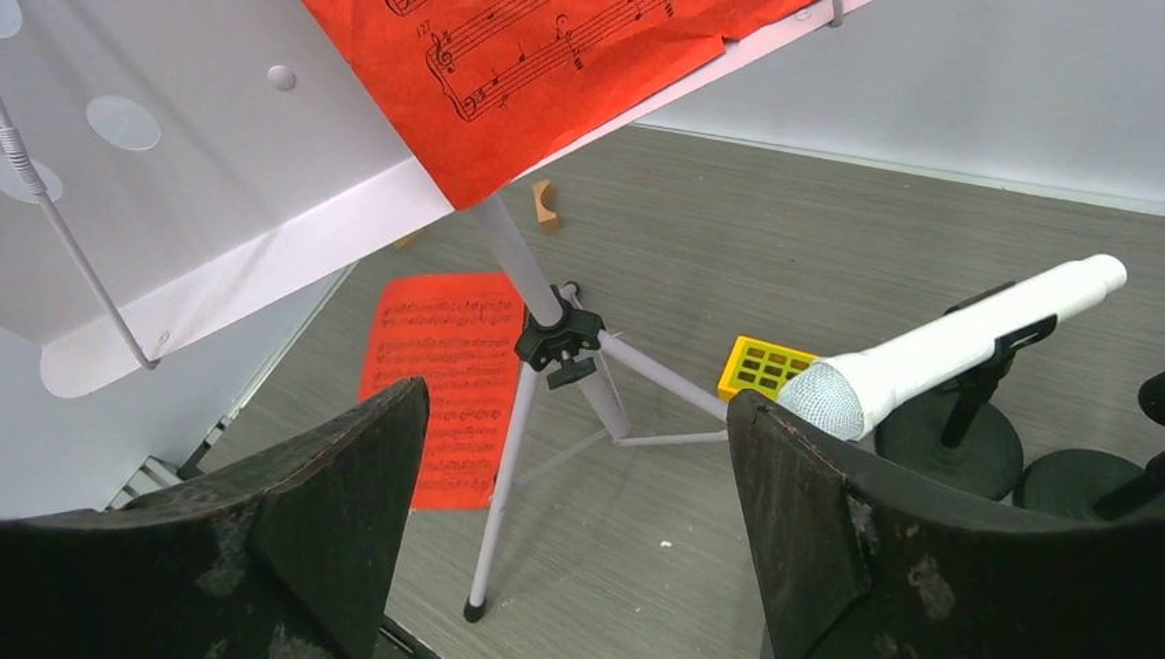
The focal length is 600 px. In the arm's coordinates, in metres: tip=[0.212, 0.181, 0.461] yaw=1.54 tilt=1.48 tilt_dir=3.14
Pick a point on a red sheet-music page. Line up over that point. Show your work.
Red sheet-music page: pixel (495, 76)
Where the gripper would land: (729, 635)
Gap right in the picture ~ -0.019 m
Gap up in the picture ~ 0.102 m
Picture right, in the arm's axes = (cos(yaw), sin(yaw)) = (cos(1.54), sin(1.54)) = (0.031, 1.000)
Picture up, in the arm's axes = (-sin(yaw), cos(yaw)) = (-1.000, 0.031)
Move = gap right * picture right + gap up * picture up = -0.019 * (0.031, 1.000) + 0.102 * (-1.000, 0.031) = (-0.103, -0.016) m
Goal = tip + move = (0.212, 0.181) + (-0.103, -0.016) = (0.109, 0.165) m
Length of the move = sqrt((-0.103)**2 + (-0.016)**2) = 0.104 m
Already lined up (within 0.02 m)? 0.104 >= 0.02, so no
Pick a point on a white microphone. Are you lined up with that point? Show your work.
White microphone: pixel (851, 387)
Where the gripper would land: (729, 635)
Gap right in the picture ~ 0.098 m
Gap up in the picture ~ 0.086 m
Picture right, in the arm's axes = (cos(yaw), sin(yaw)) = (cos(1.54), sin(1.54)) = (0.031, 1.000)
Picture up, in the arm's axes = (-sin(yaw), cos(yaw)) = (-1.000, 0.031)
Move = gap right * picture right + gap up * picture up = 0.098 * (0.031, 1.000) + 0.086 * (-1.000, 0.031) = (-0.083, 0.101) m
Goal = tip + move = (0.212, 0.181) + (-0.083, 0.101) = (0.129, 0.282) m
Length of the move = sqrt((-0.083)**2 + 0.101**2) = 0.131 m
Lined up (within 0.02 m)? 0.131 >= 0.02, so no
